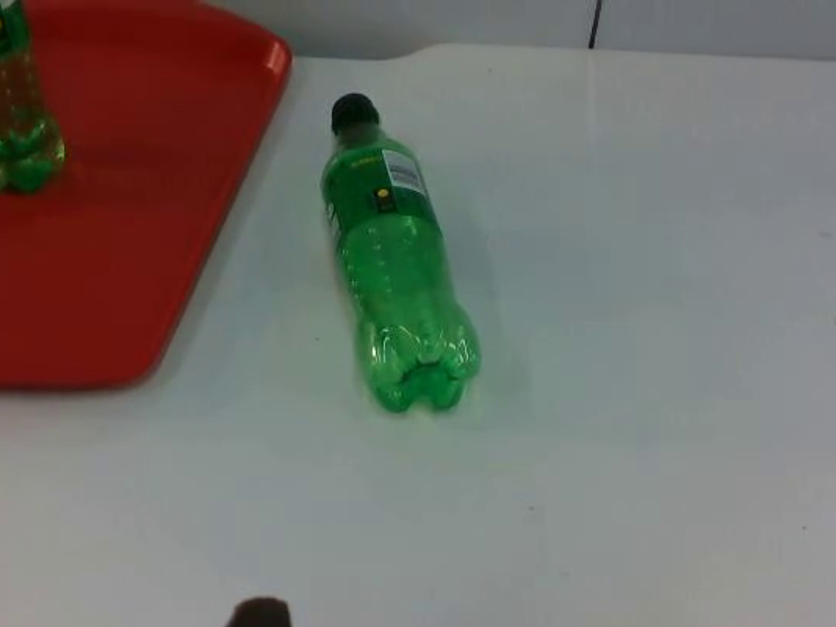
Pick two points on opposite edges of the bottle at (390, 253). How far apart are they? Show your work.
Real size ~ 5.7 cm
Edges: (343, 270), (442, 236)
Apparent size = sqrt((442 - 343)**2 + (270 - 236)**2) = 105 px
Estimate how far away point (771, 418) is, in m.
0.487
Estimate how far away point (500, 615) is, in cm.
42.1
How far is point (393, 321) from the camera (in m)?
0.474
